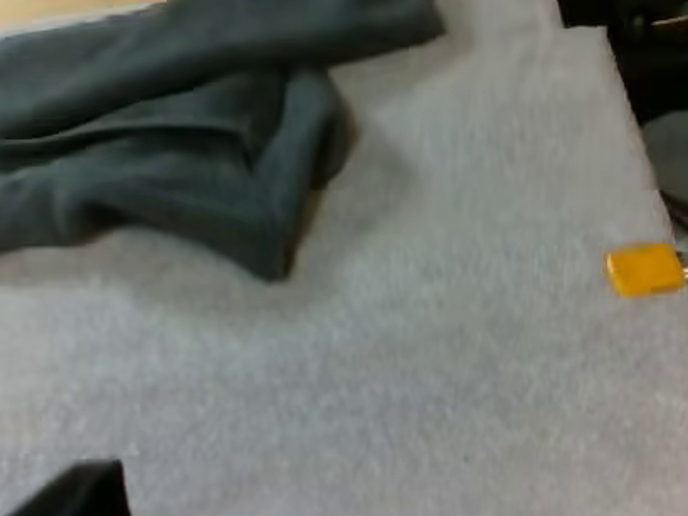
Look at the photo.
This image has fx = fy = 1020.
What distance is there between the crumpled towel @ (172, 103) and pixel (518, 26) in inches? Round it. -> Close to 8 inches.
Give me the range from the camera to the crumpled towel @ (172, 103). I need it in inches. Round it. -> 22 inches from the camera.
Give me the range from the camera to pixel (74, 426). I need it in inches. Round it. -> Roughly 19 inches from the viewpoint.
